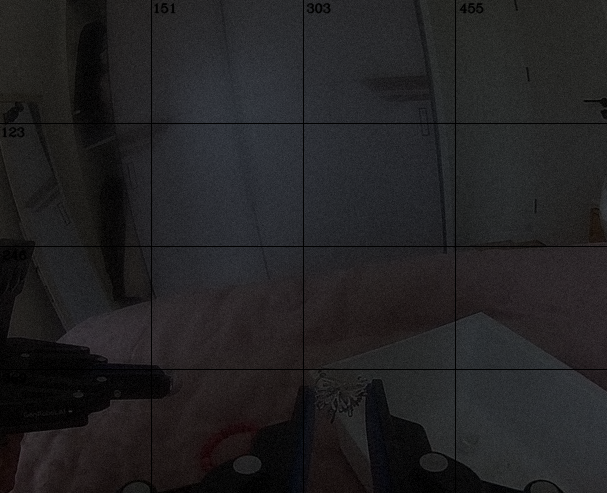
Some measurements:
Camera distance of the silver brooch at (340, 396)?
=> 11.5cm.
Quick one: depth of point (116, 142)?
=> 168.7cm.
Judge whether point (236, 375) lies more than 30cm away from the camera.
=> Yes.
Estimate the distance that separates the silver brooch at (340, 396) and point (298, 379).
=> 31.5cm.
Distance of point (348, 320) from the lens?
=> 50.3cm.
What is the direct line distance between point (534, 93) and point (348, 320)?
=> 236.7cm.
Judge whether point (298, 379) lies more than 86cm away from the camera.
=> No.
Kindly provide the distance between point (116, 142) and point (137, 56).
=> 46.7cm.
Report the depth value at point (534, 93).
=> 193.9cm.
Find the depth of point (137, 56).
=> 154.9cm.
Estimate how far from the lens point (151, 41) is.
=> 152.6cm.
